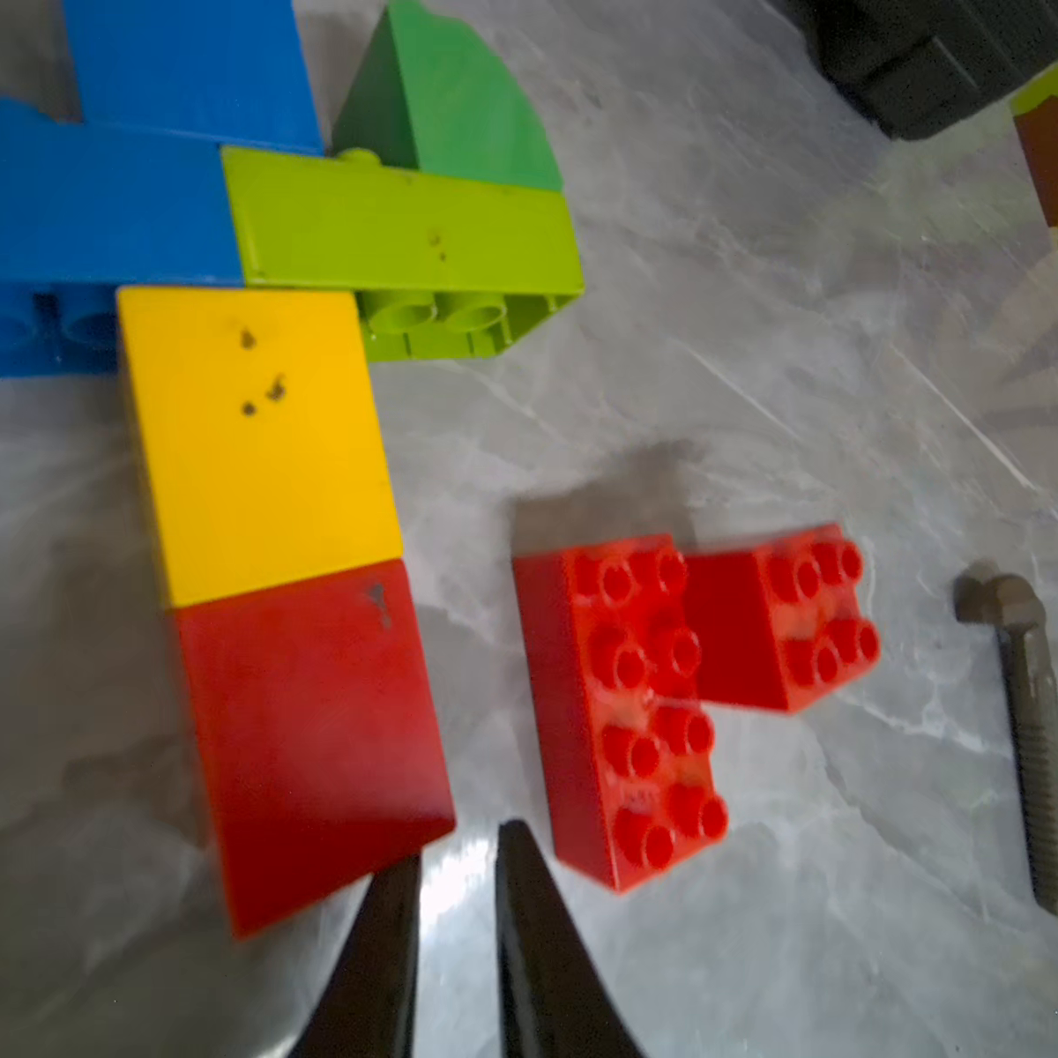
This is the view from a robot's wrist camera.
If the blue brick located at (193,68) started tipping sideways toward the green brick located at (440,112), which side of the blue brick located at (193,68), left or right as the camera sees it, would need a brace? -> Right.
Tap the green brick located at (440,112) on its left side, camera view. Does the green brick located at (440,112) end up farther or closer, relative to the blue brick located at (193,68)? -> Farther.
